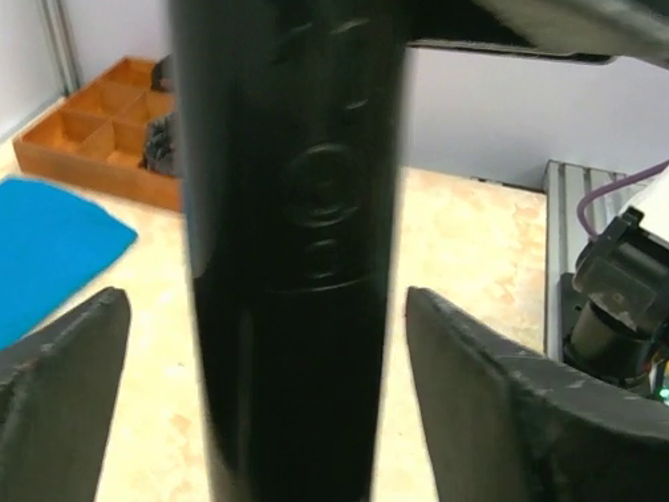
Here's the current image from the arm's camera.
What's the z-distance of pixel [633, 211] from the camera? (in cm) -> about 44.4 centimeters
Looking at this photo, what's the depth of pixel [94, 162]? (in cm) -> about 63.9 centimeters
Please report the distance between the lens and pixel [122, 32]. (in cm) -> about 81.5 centimeters
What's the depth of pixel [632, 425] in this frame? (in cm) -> about 7.6 centimeters
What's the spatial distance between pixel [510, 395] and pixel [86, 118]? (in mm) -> about 743 millimeters
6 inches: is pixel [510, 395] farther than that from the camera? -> no
